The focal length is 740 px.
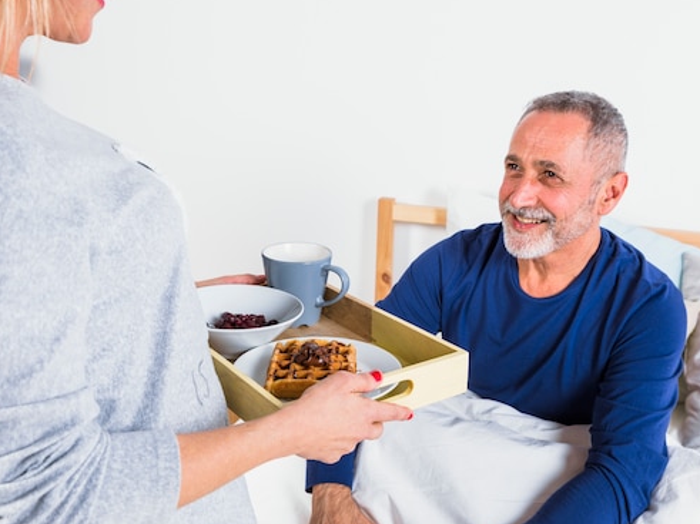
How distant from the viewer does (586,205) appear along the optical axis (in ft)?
4.55

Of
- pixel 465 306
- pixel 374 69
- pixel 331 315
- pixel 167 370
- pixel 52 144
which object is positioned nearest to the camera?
pixel 52 144

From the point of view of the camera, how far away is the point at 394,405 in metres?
0.87

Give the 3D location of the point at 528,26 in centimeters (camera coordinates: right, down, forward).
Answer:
(46, -62, 191)

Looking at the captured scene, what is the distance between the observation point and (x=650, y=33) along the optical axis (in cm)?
181

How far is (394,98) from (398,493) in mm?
1176

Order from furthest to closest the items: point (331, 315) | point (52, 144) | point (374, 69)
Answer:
point (374, 69), point (331, 315), point (52, 144)

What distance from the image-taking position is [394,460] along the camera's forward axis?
1.35 m

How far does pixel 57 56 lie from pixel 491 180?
4.96 feet

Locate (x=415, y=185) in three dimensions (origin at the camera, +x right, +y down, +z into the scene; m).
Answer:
(0.19, -0.22, 2.13)

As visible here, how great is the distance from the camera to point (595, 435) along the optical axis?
1265 mm

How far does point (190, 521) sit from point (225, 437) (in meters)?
0.15

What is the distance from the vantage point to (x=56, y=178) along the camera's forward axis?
1.91ft

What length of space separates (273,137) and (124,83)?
0.57 m

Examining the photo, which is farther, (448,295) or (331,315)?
(448,295)

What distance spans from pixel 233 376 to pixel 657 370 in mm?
769

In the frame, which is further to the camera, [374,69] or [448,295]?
[374,69]

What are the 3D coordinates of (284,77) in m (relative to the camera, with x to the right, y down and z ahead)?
(-0.20, -0.55, 2.20)

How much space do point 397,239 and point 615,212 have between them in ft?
2.04

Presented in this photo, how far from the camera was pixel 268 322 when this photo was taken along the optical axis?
1.10m

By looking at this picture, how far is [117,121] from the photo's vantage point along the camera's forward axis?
247cm

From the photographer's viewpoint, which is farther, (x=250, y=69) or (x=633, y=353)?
(x=250, y=69)

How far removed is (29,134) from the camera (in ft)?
1.89
